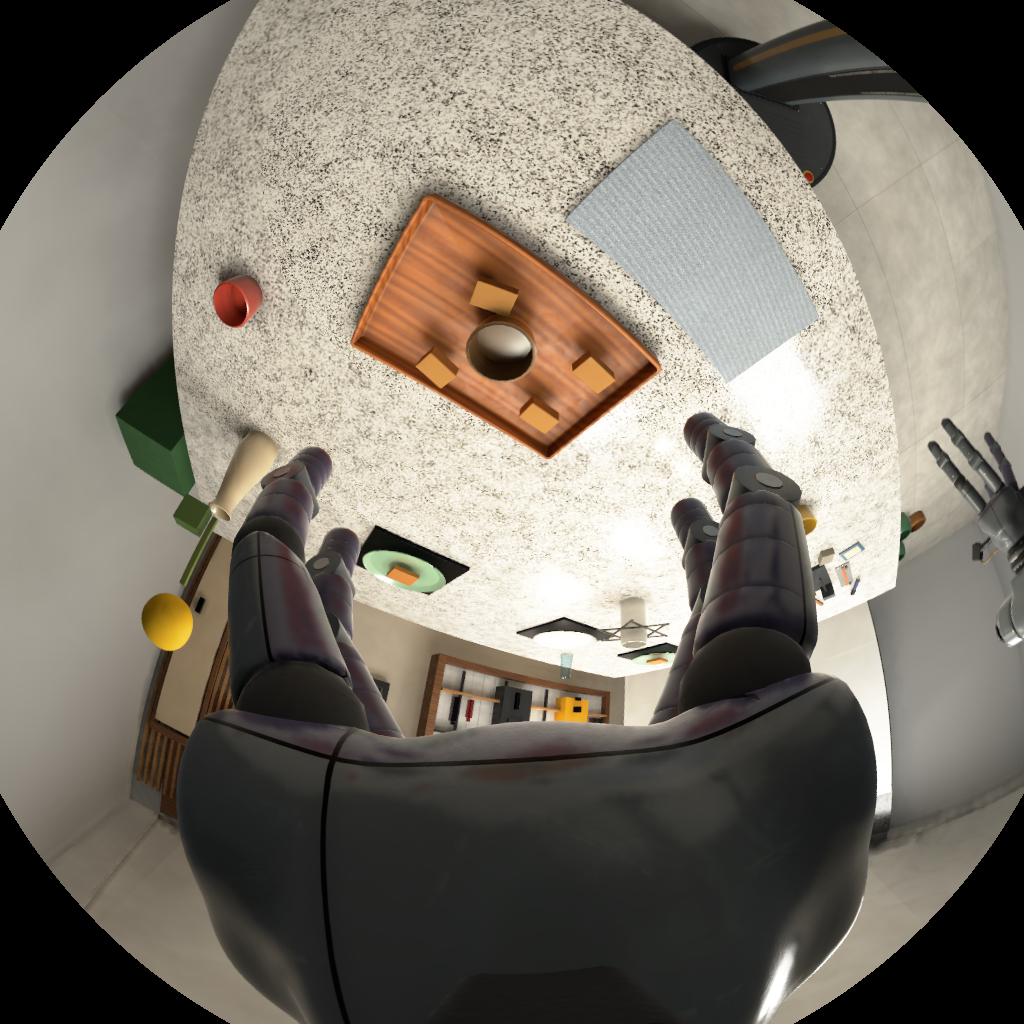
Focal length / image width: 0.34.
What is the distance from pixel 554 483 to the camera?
2.699 ft

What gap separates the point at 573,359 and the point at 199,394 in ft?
3.200

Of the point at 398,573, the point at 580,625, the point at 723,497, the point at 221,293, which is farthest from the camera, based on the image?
the point at 580,625

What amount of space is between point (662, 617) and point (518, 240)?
1504 millimetres

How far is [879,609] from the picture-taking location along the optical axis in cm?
253.8

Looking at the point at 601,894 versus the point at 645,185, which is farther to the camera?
the point at 645,185

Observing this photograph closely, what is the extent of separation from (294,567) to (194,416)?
1.163 m

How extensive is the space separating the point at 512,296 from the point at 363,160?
0.329m

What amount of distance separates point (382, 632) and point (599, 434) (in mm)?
3275

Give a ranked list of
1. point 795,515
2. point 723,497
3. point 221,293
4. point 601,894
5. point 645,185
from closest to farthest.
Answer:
point 601,894, point 795,515, point 723,497, point 645,185, point 221,293

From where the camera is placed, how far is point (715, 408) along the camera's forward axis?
58.6 cm

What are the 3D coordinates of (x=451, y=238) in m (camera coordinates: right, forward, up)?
(-0.088, 0.401, 0.399)

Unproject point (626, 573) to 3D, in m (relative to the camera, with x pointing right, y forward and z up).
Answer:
(0.387, 1.136, -0.208)

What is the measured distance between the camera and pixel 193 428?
0.770 m

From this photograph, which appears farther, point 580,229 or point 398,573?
point 398,573

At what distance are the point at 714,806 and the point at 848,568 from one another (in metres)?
1.673

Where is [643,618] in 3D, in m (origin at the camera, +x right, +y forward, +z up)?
(0.499, 1.233, -0.404)

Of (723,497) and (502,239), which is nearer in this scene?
(723,497)

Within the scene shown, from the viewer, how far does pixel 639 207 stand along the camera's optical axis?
1.083 ft

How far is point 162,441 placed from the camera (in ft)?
2.654

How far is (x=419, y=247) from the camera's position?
16.25 inches

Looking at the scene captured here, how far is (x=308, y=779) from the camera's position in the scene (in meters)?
0.025

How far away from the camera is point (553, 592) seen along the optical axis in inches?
51.63
